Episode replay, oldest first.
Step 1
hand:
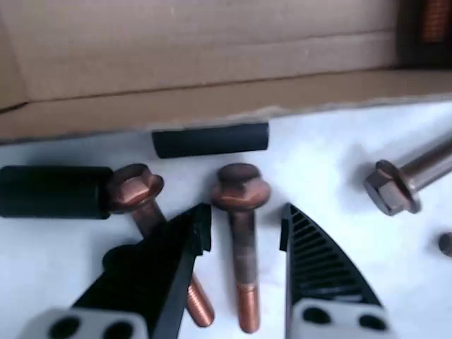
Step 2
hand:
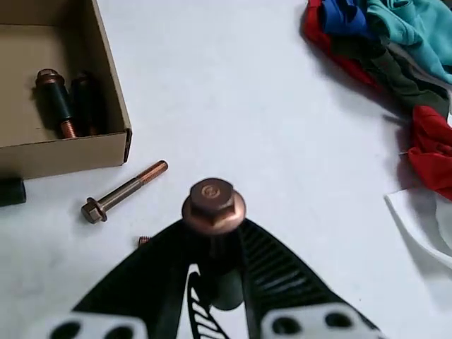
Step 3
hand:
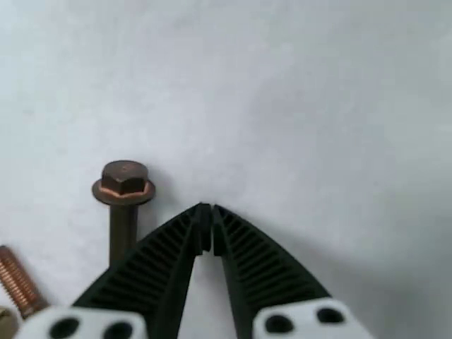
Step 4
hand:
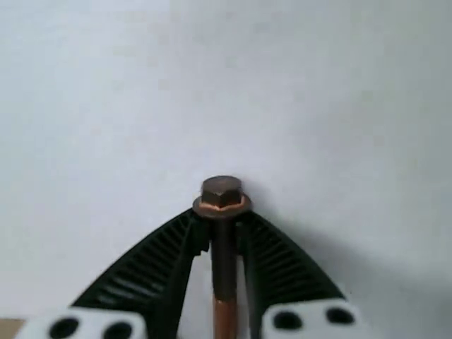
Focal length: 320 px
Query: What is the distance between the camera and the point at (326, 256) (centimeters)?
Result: The camera is separated from the point at (326, 256) by 13.0cm.
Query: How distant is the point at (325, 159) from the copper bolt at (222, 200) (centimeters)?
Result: As the crow flies, the copper bolt at (222, 200) to the point at (325, 159) is 4.3cm.
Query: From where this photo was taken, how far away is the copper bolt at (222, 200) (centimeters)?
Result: From the lens, the copper bolt at (222, 200) is about 12.3cm away.
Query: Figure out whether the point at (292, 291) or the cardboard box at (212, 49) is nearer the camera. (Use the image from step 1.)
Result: Of the cardboard box at (212, 49) and the point at (292, 291), the one in front from the camera's view is the point at (292, 291).
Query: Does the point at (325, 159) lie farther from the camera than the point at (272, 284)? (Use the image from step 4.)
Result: Yes
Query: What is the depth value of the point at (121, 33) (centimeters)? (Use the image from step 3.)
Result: The range from the camera to the point at (121, 33) is 12.2cm.
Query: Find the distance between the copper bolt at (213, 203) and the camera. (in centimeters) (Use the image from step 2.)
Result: The distance between the lens and the copper bolt at (213, 203) is 11.2cm.
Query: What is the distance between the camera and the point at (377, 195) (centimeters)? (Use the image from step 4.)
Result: Along the camera's viewing axis, the point at (377, 195) is 11.9cm out.
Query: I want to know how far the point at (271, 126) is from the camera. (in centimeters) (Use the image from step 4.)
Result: The point at (271, 126) lies at roughly 12.6cm from the camera.
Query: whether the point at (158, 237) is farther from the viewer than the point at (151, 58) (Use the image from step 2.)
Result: No
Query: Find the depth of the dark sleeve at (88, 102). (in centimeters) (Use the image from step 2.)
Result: The dark sleeve at (88, 102) has a depth from the camera of 26.2cm.
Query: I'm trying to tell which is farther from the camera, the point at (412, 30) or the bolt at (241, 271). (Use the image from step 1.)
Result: Of the pair the point at (412, 30) and the bolt at (241, 271), the one farther out is the bolt at (241, 271).
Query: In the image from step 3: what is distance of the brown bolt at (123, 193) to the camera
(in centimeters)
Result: The brown bolt at (123, 193) sits 12.6cm from the camera.
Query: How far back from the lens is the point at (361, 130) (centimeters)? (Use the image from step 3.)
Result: The point at (361, 130) lies at roughly 11.9cm from the camera.
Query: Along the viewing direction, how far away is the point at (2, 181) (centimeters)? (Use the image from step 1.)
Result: The point at (2, 181) lies at roughly 10.6cm from the camera.
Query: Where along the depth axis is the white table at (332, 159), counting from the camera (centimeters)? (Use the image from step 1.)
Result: The estimated depth of the white table at (332, 159) from the camera is 12.2cm.
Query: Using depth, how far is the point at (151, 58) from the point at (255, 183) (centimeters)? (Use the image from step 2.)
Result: The distance from the point at (151, 58) to the point at (255, 183) is 16.8cm.
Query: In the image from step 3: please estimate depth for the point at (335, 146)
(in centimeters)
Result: The distance between the camera and the point at (335, 146) comes out to 12.2cm.
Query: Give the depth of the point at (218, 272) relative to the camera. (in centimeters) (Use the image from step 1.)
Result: The point at (218, 272) lies at roughly 14.1cm from the camera.
